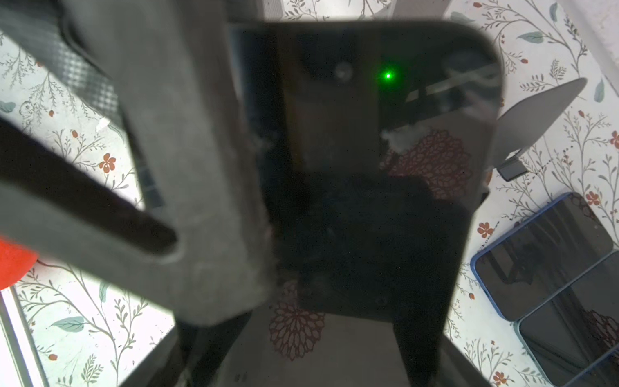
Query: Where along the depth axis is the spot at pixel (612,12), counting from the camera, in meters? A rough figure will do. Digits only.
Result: 0.33
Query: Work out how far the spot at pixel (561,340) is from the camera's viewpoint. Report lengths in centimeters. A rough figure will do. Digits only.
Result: 30
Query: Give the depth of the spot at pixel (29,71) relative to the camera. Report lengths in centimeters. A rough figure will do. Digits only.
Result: 31
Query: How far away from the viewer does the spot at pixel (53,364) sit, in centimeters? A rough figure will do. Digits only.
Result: 29
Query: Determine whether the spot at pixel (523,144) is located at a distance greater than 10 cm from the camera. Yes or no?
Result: yes
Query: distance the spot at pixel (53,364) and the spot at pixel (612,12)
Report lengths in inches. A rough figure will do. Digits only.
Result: 29
